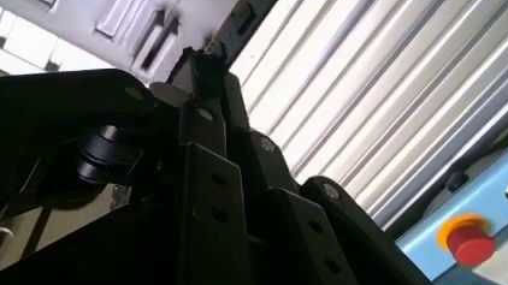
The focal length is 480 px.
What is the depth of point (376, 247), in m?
0.10
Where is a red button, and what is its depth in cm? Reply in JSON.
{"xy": [470, 244], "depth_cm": 32.7}
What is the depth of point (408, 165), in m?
0.37
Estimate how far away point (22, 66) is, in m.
0.33
